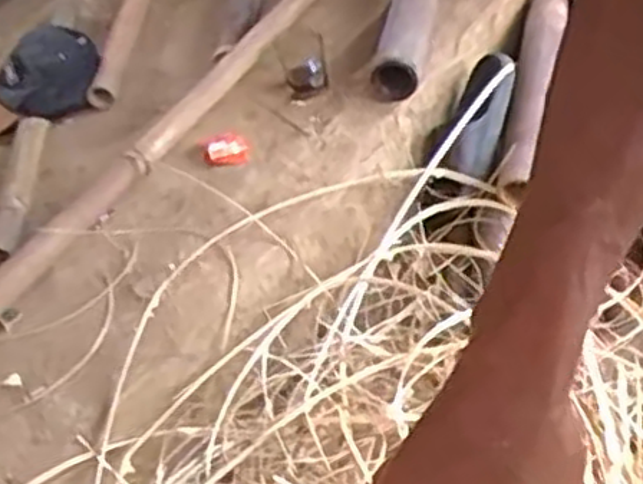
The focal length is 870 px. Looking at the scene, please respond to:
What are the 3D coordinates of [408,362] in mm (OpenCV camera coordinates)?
(113, 156, 1117)

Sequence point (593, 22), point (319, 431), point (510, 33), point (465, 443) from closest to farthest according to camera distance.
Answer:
point (465, 443) → point (593, 22) → point (319, 431) → point (510, 33)

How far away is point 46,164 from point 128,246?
0.222 meters

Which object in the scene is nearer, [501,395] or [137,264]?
[501,395]

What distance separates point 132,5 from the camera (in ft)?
5.290

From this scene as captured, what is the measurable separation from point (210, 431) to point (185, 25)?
2.575 feet

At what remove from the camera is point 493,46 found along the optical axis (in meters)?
1.504

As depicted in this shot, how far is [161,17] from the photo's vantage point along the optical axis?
5.177 ft

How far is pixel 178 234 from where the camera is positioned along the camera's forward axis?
1.208 m

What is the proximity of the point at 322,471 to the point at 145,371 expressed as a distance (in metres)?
0.244

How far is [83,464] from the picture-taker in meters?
0.970

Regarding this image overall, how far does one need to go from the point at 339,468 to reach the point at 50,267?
0.447 m

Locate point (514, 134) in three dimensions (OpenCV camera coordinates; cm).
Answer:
(29.8, -16.5, 134.4)

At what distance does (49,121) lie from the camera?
1367mm

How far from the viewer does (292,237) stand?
1.199 meters

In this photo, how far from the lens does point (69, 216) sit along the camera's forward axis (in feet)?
3.829

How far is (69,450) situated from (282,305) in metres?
0.322

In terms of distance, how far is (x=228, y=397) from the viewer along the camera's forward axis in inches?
42.79

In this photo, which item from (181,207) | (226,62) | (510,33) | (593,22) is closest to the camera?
(593,22)

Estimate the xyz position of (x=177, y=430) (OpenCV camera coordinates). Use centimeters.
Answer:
(-17.2, 22.6, 105.0)

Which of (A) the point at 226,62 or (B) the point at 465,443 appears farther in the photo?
(A) the point at 226,62

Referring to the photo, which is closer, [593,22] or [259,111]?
[593,22]

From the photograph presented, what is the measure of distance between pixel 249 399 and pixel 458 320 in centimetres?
29.3
